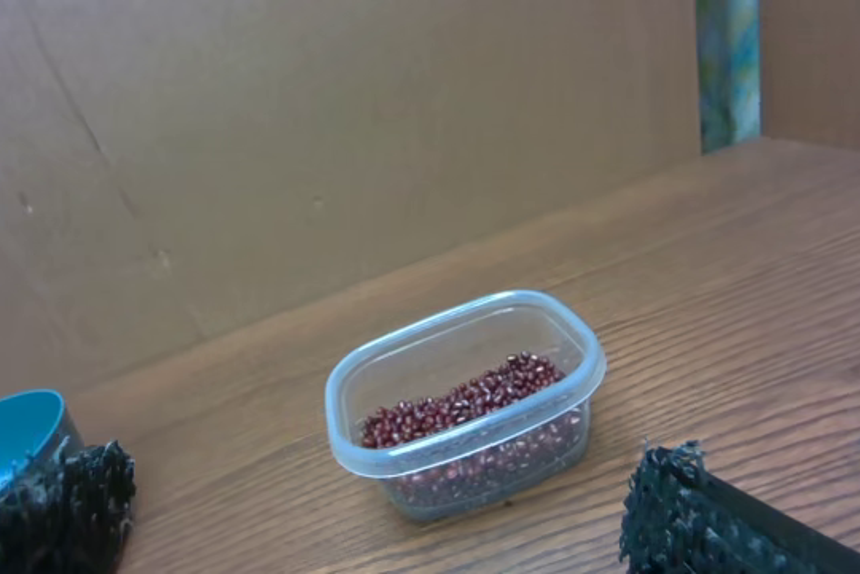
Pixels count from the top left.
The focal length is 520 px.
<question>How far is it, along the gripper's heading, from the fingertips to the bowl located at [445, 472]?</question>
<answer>Looks like 14 centimeters.</answer>
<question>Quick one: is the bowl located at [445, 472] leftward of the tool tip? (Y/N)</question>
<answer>N.</answer>
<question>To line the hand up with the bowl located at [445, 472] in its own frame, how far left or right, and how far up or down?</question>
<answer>The gripper should go 3 centimeters to the right and 14 centimeters down.</answer>
